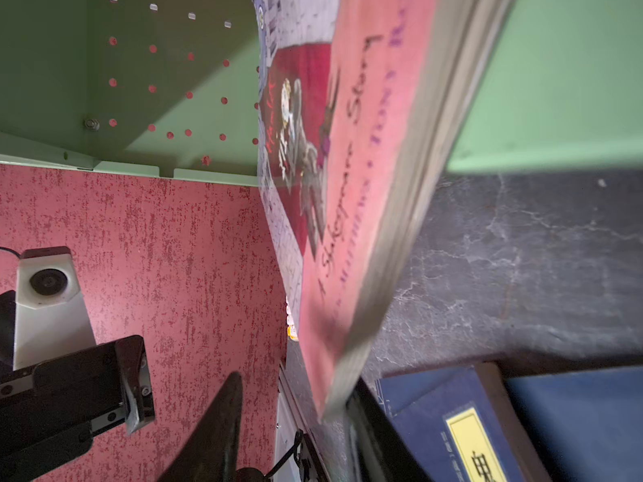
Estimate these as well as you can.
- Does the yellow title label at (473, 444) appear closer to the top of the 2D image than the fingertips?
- No
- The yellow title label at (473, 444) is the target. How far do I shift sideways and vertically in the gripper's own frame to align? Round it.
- Right: 10 cm and down: 7 cm
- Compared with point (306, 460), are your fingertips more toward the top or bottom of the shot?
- Top
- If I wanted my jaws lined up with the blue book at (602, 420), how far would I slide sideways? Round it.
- Right: 12 cm
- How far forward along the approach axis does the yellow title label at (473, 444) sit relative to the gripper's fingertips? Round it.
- 2 cm
